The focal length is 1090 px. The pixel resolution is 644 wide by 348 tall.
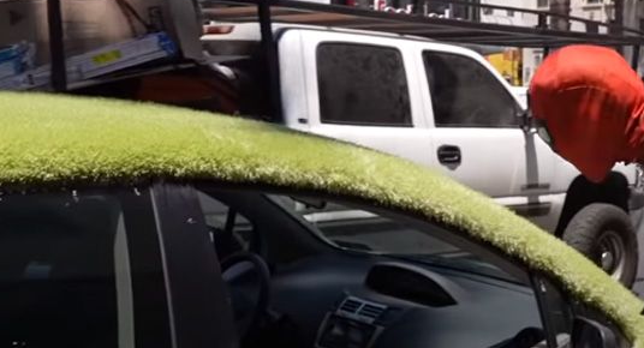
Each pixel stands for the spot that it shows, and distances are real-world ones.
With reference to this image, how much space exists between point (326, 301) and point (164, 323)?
1.21m

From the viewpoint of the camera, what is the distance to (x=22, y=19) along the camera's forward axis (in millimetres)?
5541

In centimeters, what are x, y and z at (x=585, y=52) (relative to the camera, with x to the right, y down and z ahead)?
(59, -27, 241)

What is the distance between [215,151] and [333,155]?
0.32m

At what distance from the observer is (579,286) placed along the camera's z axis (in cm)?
270

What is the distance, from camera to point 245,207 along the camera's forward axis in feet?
9.99

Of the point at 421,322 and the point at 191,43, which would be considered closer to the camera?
the point at 421,322

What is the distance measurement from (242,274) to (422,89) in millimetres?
4806

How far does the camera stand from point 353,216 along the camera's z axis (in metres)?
2.92

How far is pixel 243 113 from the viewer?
21.8 feet

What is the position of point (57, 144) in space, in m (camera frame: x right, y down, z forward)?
(-0.51, -0.06, 2.10)

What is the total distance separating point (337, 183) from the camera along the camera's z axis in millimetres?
2387

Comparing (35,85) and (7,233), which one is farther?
(35,85)

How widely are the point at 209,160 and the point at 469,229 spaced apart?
662mm

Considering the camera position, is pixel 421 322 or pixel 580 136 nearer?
pixel 580 136

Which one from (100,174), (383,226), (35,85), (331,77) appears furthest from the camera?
(331,77)

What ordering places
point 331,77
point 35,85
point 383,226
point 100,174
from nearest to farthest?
1. point 100,174
2. point 383,226
3. point 35,85
4. point 331,77

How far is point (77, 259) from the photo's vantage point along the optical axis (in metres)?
2.23

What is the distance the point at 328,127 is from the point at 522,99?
2.55m

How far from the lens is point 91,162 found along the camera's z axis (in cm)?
211

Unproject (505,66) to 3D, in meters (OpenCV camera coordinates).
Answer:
(5.93, -3.48, 35.10)

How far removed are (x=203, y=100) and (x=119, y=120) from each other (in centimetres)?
368

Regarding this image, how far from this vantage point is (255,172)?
2.30 metres
